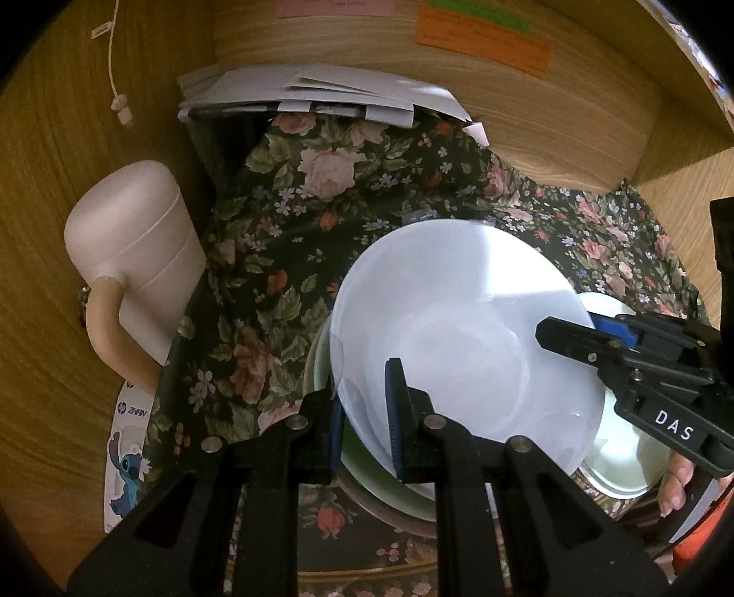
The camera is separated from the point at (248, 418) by 17.5cm.
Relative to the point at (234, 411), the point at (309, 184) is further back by 7.4cm.
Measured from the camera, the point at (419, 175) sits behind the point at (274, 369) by 9.5cm.
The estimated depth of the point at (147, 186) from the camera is 10.4cm.
